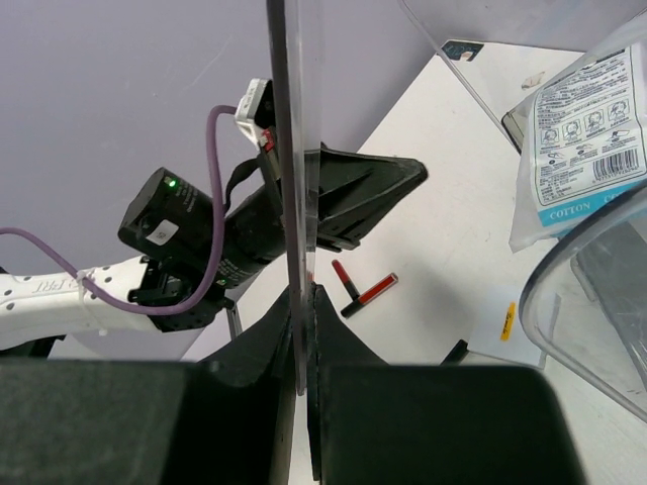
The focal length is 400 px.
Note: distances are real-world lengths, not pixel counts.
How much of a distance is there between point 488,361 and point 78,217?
72.4 cm

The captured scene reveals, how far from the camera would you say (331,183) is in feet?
0.946

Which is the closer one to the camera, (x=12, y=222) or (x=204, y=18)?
(x=204, y=18)

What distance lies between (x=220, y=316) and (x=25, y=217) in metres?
0.421

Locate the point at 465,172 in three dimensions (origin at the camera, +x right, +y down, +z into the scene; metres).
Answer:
(0.201, -0.108, 0.560)

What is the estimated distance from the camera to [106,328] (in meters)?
0.399

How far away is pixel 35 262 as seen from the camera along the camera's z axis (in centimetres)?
71.0

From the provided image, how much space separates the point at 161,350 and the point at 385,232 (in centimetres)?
63.3

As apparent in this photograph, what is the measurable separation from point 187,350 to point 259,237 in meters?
0.743

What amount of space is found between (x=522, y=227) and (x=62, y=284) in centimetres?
40.9

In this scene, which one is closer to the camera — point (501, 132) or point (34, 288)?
point (34, 288)

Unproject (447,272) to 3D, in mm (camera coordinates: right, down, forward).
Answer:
(157, 30, 503)

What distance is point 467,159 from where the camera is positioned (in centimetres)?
56.8

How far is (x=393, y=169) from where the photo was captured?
0.890ft

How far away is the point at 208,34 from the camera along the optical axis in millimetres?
659

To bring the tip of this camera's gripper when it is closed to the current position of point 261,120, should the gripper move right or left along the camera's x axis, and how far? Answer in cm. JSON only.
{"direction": "left", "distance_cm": 4.6}

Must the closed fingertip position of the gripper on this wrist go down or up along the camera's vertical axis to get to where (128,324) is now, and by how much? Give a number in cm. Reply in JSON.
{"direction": "down", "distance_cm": 5.9}

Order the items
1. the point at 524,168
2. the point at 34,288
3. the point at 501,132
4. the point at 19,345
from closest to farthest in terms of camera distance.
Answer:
the point at 524,168 → the point at 34,288 → the point at 19,345 → the point at 501,132

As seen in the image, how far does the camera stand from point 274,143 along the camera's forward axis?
0.311m

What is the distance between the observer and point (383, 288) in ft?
1.860

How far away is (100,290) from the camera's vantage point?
368mm

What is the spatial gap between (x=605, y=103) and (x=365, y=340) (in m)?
0.403

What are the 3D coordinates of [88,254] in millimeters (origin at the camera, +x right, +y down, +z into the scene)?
(-458, 11, 763)

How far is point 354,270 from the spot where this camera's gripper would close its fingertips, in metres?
0.499

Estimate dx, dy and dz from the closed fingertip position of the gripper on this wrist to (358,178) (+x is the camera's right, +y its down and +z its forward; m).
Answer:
(0.031, -0.066, 0.132)

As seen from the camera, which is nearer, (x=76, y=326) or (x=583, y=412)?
(x=583, y=412)

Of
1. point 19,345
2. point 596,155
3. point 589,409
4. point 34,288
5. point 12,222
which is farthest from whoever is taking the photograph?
point 12,222
